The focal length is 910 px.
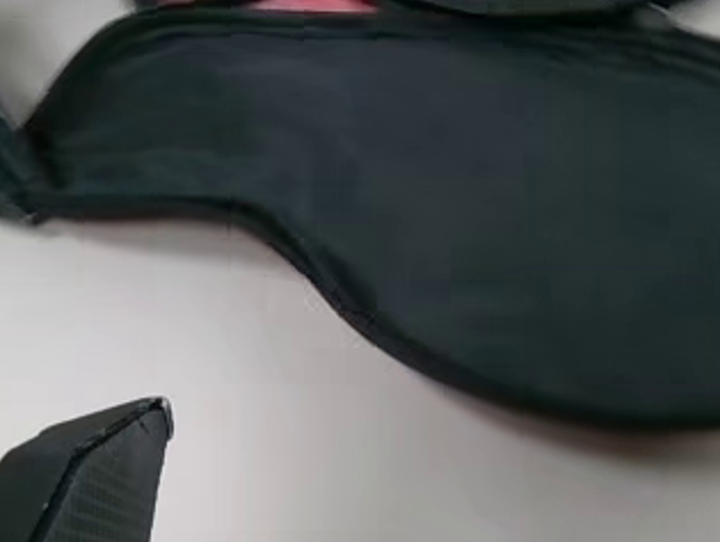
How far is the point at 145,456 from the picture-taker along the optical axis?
0.314ft

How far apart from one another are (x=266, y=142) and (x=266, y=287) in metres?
0.053

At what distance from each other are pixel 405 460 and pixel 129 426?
13.2cm

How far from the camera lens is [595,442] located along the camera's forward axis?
0.213 metres

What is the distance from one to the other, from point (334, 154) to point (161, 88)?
0.222 feet

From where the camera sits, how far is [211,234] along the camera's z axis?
27.0 cm

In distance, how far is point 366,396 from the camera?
0.227m

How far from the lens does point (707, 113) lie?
27.4 cm

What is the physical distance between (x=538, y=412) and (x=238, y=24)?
0.573 feet

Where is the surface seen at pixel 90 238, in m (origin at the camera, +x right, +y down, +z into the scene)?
(-0.081, -0.009, 0.273)

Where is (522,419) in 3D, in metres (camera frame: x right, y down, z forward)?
(0.040, 0.037, 0.220)

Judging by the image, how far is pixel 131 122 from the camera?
29.5cm

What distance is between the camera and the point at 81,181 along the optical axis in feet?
0.913

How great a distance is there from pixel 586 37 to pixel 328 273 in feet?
0.402

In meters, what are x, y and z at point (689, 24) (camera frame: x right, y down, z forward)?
(0.112, -0.084, 0.313)

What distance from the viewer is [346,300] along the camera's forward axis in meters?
0.243

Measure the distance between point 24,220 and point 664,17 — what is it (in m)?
0.215

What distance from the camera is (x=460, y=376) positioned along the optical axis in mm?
226
